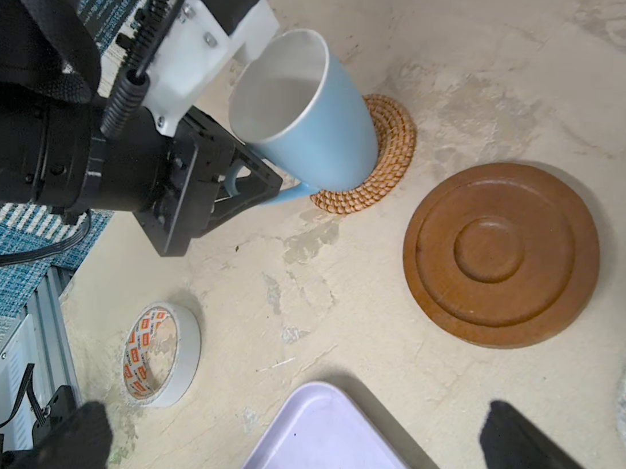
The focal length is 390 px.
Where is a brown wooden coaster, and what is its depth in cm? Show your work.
Location: (502, 240)
Edge pixels: (501, 163), (501, 347)
Span in the image = 347 − 163 = 184 px
True span ≈ 10.9 cm
Distance = focal length × true span ÷ span in the image = 390 × 10.9 ÷ 184 = 23.1 cm
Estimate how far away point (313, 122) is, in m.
0.244
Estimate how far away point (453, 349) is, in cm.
24.3
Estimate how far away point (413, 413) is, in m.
0.244
